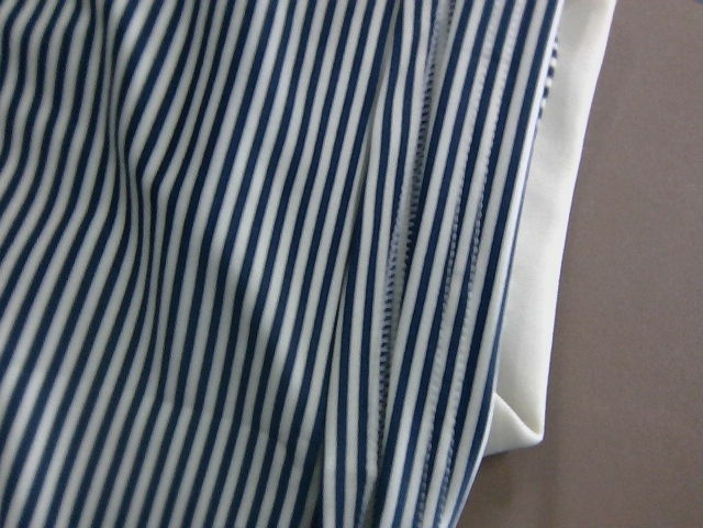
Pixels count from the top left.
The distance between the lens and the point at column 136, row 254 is 15.6 centimeters.
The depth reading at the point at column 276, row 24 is 15.5 centimeters.
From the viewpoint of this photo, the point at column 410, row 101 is 15.9 centimeters away.
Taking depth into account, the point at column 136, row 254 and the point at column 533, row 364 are 12.9 centimeters apart.
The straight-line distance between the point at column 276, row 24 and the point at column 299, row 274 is 7.7 centimeters.
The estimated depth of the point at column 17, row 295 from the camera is 14.9 centimeters.
